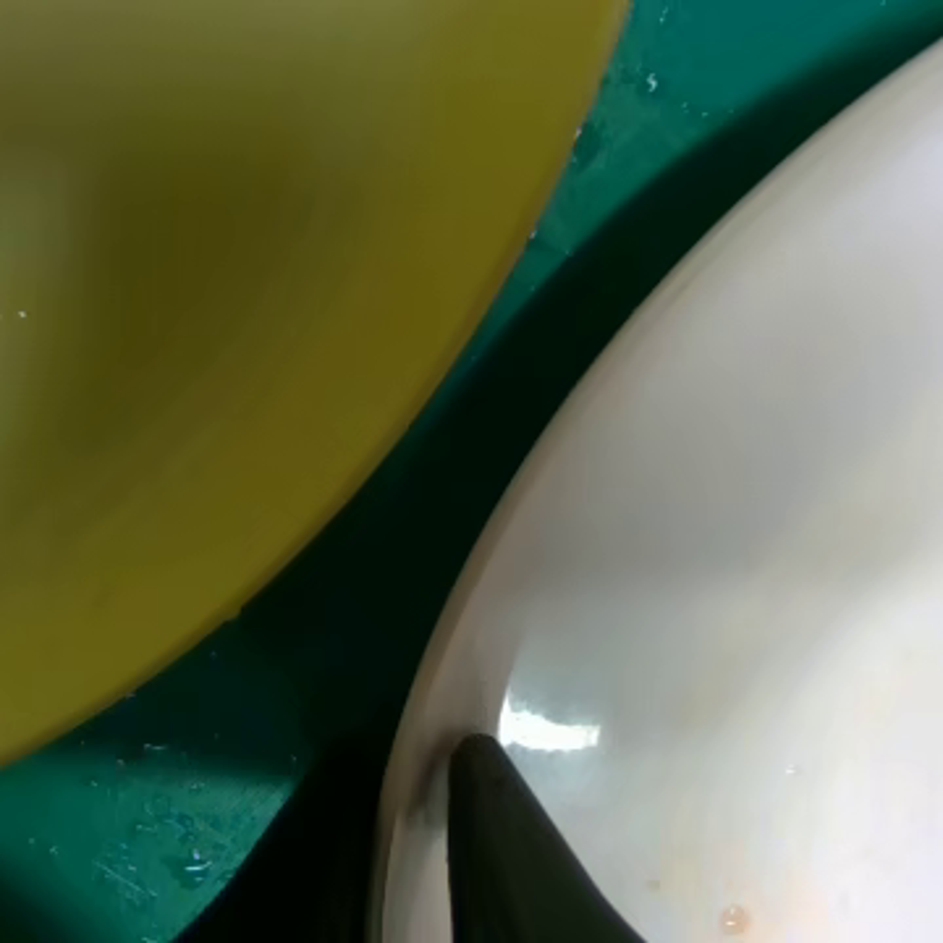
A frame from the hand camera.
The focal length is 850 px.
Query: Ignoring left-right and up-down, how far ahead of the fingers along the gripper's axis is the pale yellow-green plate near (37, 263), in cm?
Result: About 0.9 cm, forward only.
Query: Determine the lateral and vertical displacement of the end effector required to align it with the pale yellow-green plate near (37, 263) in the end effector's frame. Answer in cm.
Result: The gripper should go 3.4 cm to the left and 5.5 cm up.
